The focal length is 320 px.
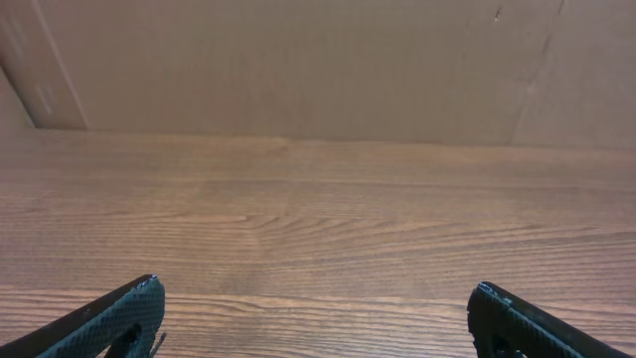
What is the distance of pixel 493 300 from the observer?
0.273ft

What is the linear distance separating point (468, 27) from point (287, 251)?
0.451m

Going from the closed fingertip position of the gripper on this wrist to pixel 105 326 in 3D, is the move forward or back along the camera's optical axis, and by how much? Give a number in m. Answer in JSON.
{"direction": "back", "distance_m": 0.025}

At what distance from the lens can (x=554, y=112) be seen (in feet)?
1.925

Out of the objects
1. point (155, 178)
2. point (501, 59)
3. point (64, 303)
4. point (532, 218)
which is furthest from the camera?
point (501, 59)

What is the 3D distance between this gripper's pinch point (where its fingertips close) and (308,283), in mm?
227

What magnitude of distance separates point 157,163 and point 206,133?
12.8cm

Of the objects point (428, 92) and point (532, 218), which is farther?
point (428, 92)

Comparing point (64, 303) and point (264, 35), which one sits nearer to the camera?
point (64, 303)

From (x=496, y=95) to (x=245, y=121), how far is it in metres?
0.455

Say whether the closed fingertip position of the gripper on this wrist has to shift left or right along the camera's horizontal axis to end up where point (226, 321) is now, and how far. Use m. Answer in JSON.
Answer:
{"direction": "left", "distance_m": 0.078}

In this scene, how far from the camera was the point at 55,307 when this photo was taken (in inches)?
10.96

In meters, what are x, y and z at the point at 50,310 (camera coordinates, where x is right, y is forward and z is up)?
(-0.232, 0.275, -0.112)

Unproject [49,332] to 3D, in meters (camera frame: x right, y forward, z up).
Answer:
(-0.051, 0.060, -0.029)

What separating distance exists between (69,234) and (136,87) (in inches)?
12.19

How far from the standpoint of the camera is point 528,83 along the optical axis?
55.9 centimetres

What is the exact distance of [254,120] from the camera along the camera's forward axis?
1.966 ft

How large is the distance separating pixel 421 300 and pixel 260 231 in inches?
7.46

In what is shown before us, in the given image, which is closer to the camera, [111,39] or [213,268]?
[213,268]

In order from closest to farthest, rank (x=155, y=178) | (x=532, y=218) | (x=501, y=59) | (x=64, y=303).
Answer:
(x=64, y=303), (x=532, y=218), (x=155, y=178), (x=501, y=59)

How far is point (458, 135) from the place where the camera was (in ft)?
2.007

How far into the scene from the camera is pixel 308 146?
1.921 ft

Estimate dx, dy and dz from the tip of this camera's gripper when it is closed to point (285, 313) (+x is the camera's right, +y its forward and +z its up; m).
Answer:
(-0.028, 0.187, -0.083)

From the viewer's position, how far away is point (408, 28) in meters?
0.513

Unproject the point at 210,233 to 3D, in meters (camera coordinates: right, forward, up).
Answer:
(-0.126, 0.372, -0.061)

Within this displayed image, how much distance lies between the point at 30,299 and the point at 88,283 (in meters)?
0.044

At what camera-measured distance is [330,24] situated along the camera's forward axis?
50.9 centimetres
